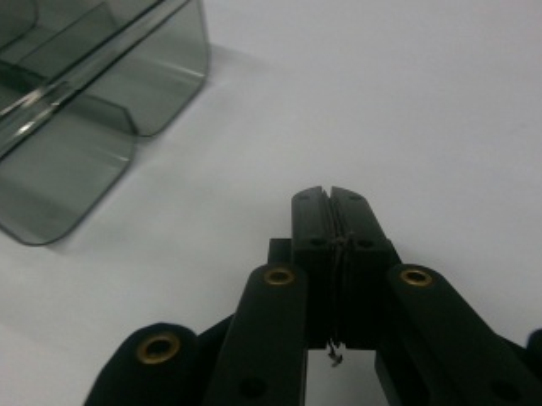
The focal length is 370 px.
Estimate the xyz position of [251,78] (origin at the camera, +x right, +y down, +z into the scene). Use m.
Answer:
(-0.010, -0.067, 0.200)

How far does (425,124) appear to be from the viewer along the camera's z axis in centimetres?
17.7

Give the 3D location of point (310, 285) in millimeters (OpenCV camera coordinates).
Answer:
(8, 17, 77)

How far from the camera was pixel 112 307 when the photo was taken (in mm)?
132

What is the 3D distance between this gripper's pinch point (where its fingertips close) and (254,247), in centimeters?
3.9

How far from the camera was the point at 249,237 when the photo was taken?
0.146 meters

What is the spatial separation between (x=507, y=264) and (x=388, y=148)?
0.070 metres

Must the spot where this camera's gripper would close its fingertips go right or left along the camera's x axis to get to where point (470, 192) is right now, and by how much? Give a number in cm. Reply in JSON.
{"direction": "right", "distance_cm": 7.2}

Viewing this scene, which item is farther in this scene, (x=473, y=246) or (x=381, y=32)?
(x=381, y=32)

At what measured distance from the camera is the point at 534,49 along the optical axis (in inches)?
8.25

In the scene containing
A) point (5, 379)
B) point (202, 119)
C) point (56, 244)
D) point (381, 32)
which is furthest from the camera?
point (381, 32)

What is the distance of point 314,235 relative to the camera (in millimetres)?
80

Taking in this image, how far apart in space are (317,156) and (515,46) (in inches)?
5.96

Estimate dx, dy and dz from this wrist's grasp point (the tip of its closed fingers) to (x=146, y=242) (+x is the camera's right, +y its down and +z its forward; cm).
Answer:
(-6.3, 0.9, 3.4)

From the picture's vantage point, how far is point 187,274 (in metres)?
0.138

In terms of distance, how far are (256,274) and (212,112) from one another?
0.426 feet

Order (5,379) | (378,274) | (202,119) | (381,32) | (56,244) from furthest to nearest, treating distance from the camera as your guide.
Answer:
(381,32), (202,119), (56,244), (5,379), (378,274)

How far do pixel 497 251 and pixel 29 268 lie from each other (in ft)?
0.587

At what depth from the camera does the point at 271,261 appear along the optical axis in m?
0.083

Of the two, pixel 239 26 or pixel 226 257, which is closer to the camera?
pixel 226 257

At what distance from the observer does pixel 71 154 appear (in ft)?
0.552

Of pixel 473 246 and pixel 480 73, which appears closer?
pixel 473 246

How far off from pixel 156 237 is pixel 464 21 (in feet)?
0.749

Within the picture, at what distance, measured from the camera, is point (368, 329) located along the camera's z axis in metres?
0.078

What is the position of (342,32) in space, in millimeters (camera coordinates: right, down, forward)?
(44, -104, 223)

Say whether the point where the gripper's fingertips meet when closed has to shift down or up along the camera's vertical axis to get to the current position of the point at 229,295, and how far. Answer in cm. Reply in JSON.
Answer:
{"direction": "down", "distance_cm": 2.7}
